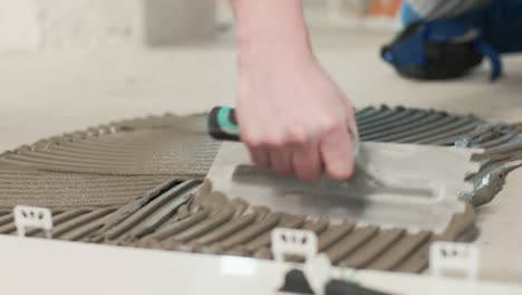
[request] Estimate how far from the lens the white tile spacer at (454, 258) is.
[reply] About 1.08 m.
[request] If you stretched a string from the white tile spacer at (454, 258) straight to the trowel handle grip at (223, 124), how long would it be?
[reply] 0.34 m
[request] the camera and the trowel handle grip less than 3 m apart?
[reply] Yep
